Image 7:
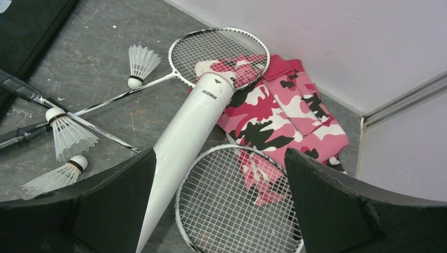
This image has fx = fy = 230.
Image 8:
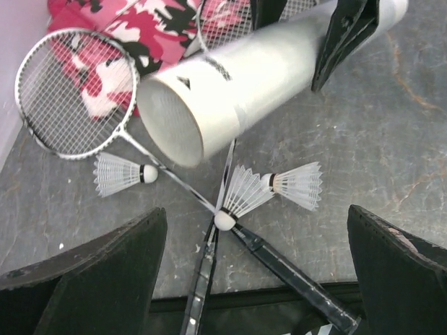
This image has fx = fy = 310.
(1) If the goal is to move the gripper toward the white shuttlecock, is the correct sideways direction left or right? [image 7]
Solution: left
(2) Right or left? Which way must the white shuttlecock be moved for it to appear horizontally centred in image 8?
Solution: right
